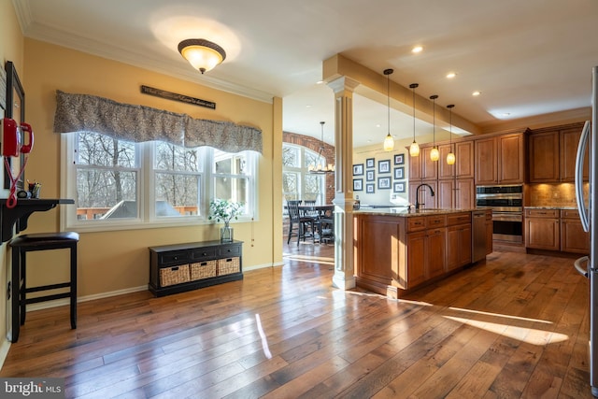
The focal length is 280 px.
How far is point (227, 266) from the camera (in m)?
3.686
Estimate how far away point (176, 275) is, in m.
3.217
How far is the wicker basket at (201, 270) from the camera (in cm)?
344.9
